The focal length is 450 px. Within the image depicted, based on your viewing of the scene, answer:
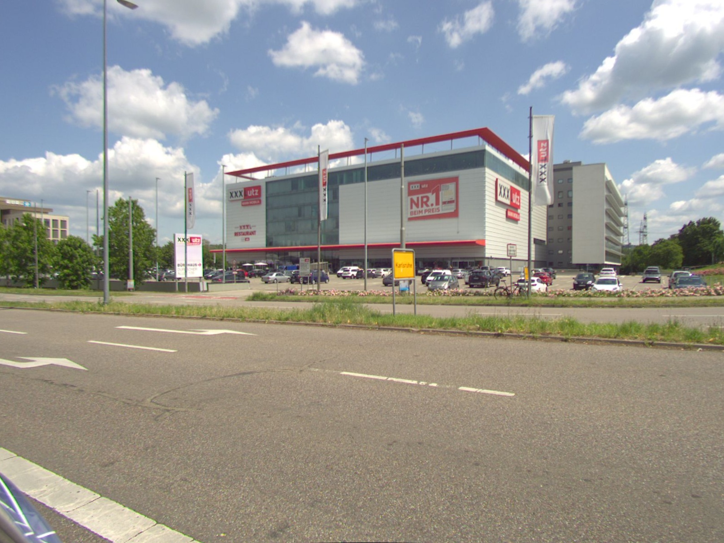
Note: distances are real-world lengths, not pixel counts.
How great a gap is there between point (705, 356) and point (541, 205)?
20824mm

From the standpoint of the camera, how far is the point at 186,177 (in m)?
43.0

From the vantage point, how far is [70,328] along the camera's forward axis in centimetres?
1215

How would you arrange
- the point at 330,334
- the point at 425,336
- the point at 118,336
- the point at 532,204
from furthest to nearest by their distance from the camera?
the point at 532,204 > the point at 118,336 > the point at 330,334 > the point at 425,336

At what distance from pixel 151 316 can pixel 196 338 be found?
5.66 metres

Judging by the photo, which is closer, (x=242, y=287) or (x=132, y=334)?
(x=132, y=334)

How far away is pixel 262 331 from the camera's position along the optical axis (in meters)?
10.4

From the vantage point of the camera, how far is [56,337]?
10.4 metres

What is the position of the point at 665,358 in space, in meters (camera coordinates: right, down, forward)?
(4.24, 1.18, 6.26)

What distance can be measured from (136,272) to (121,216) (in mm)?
6136

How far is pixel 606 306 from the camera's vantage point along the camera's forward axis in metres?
19.3

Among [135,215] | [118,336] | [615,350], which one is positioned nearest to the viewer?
[615,350]

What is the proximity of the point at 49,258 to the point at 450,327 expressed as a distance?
72.7 m

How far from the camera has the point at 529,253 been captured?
1018 inches

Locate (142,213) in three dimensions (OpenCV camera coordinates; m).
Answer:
(-24.83, -6.34, 51.46)

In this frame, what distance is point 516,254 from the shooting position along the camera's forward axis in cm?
2245

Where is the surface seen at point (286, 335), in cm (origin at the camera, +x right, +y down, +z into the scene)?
(-160, 132, 961)

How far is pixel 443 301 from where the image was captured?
23844 mm

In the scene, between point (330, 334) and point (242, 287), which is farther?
point (242, 287)

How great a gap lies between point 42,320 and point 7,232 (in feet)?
209

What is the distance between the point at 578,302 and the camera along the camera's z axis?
20.3 m

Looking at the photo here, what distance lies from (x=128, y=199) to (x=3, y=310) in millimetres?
30233

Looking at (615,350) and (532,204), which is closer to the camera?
(615,350)
